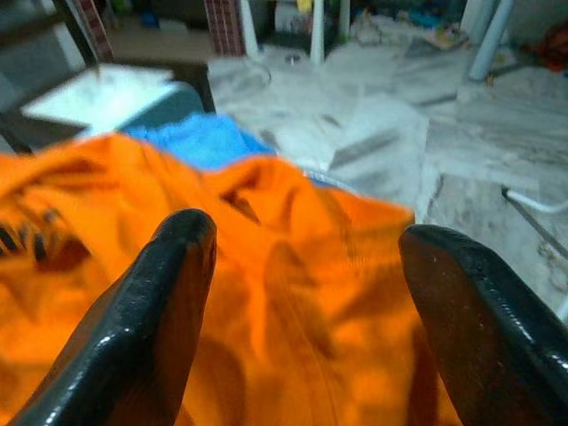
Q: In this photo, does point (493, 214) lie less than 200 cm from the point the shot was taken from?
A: Yes.
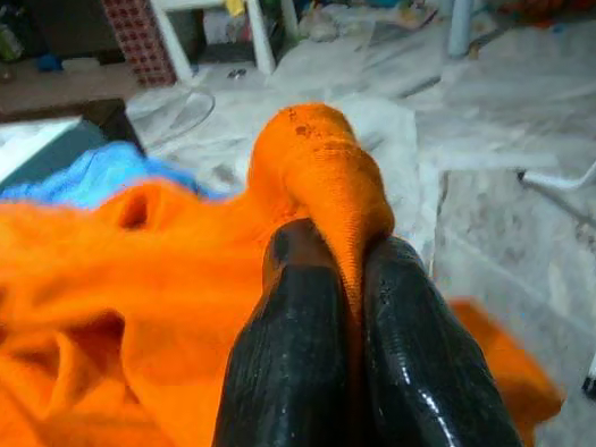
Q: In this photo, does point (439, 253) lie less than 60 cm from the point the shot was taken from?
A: No.
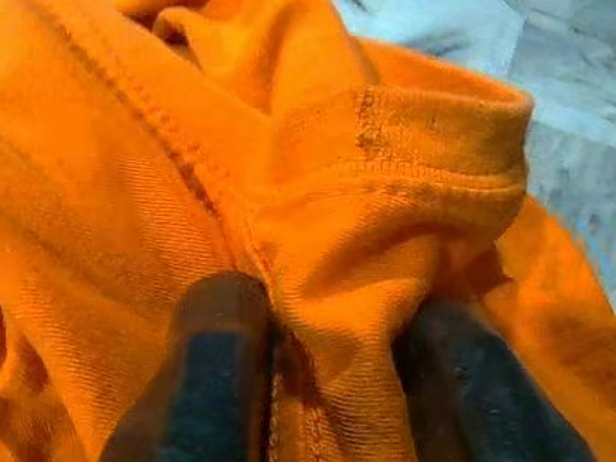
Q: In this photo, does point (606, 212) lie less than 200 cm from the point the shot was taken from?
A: Yes.
